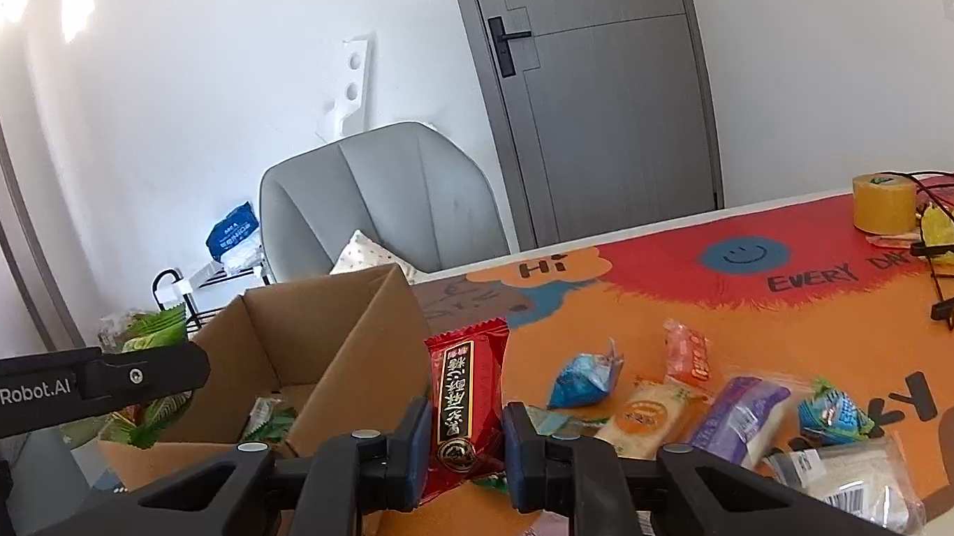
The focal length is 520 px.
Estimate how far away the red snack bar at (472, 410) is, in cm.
13.2
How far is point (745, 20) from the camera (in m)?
1.225
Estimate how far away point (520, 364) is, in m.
0.390
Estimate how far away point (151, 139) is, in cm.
190.2
